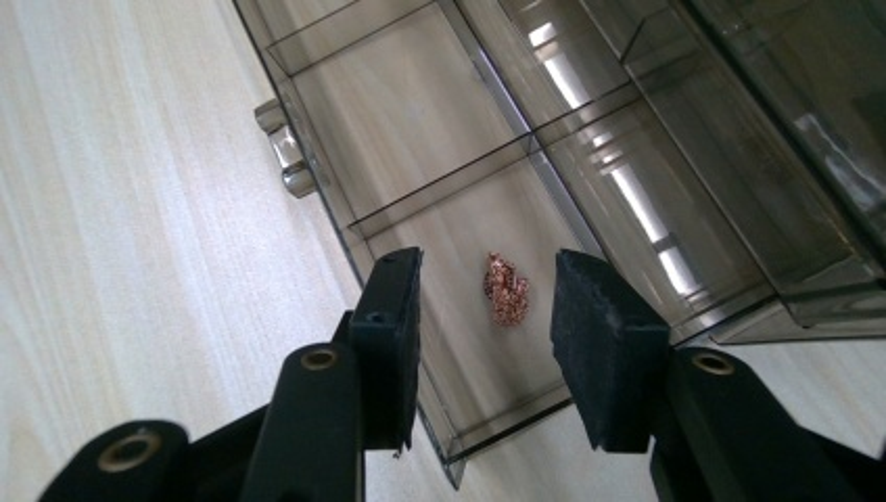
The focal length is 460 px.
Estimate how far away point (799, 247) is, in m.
0.101
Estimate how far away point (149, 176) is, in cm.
17.0
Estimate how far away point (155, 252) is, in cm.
16.4
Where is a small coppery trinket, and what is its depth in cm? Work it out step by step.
Pixel: (506, 287)
Edge pixels: (505, 262), (505, 325)
Size in the image = 325 - 262 = 63 px
True size ≈ 2.0 cm
Distance from the camera = focal length * true size / size in the image = 460 * 2.0 / 63 = 14.6 cm
